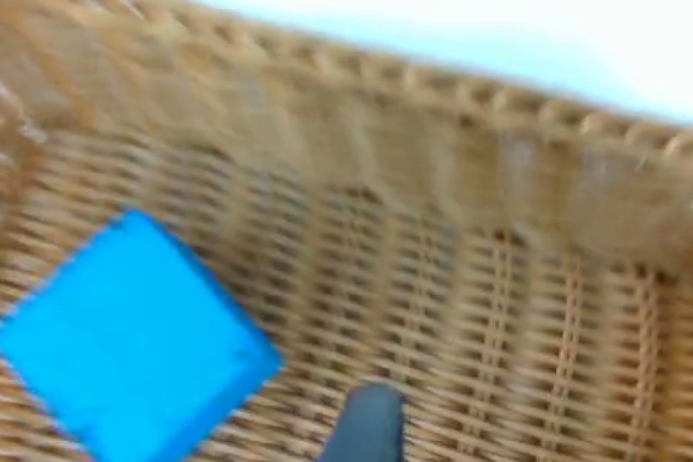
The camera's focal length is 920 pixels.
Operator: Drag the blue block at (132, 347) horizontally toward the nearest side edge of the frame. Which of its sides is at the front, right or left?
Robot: left
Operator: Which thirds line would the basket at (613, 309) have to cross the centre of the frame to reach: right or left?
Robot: left
